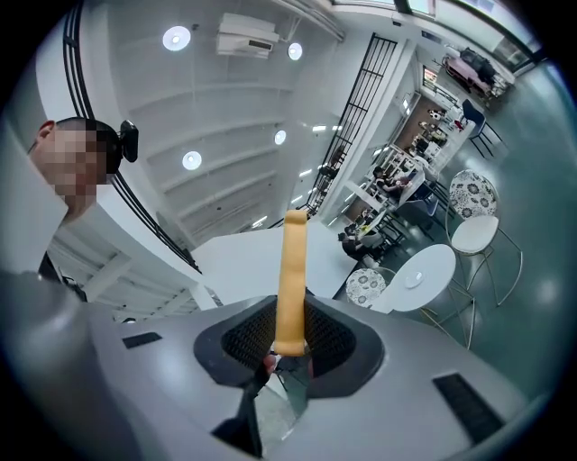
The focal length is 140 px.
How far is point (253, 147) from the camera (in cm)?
467.2
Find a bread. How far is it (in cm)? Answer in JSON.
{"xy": [291, 275], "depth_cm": 10.6}
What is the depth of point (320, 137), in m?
4.883
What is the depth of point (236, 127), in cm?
363.8
